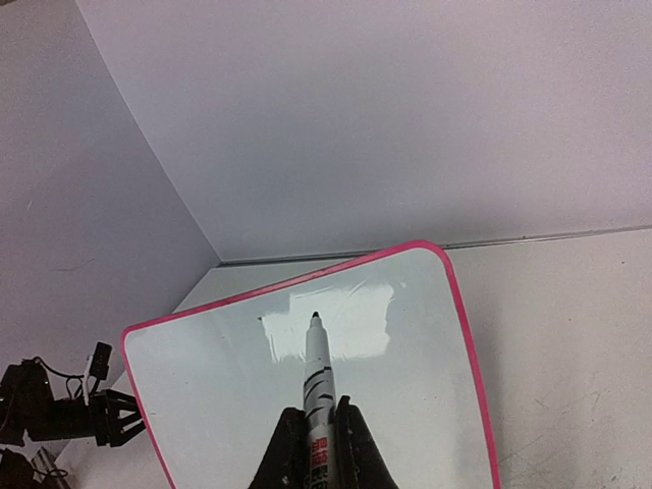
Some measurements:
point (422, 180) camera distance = 23.9 in
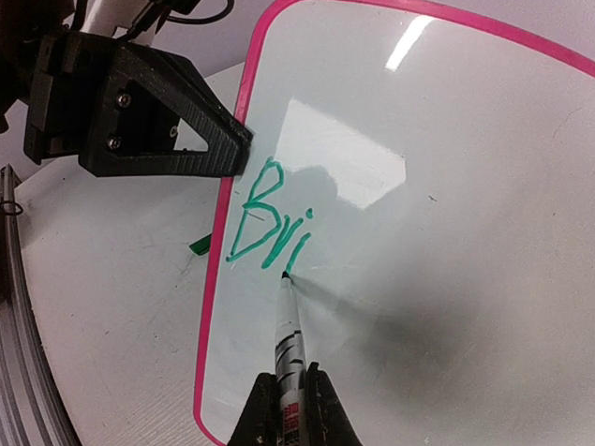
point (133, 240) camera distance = 13.6 in
